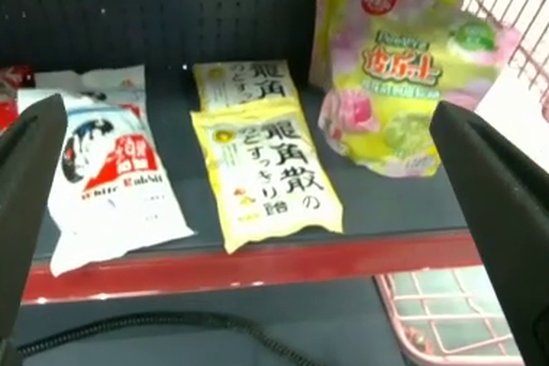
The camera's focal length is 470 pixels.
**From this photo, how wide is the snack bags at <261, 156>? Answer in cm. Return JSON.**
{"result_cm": 11.3}

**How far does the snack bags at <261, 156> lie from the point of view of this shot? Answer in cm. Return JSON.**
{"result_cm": 48.4}

